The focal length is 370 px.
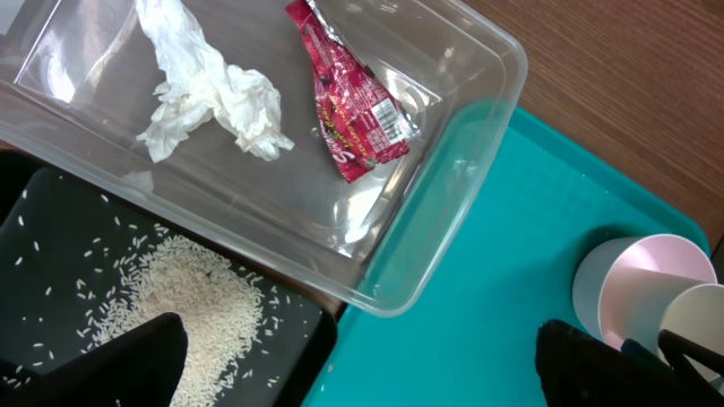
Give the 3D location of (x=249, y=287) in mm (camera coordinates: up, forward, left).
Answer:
(-68, 303, 93)

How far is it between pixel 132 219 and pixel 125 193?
9.9cm

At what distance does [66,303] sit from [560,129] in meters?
0.445

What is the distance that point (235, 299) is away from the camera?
0.989 feet

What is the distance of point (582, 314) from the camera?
13.03 inches

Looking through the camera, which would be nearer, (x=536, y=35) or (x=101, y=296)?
(x=101, y=296)

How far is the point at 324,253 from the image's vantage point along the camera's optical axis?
1.027ft

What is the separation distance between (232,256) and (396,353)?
16.5cm

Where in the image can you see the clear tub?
(453, 148)

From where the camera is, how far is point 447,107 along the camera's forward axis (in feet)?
1.040

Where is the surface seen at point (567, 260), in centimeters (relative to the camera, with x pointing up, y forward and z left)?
(-5.3, 34.5, -19.4)

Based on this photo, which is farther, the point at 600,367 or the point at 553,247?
the point at 553,247

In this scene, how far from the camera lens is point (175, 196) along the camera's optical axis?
0.286 metres

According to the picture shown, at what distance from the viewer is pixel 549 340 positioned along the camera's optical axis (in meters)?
0.090

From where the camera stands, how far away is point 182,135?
26.1cm

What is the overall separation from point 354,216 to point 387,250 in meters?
0.040

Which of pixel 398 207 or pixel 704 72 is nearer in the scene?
pixel 398 207

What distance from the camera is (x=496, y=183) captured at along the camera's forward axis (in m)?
0.331
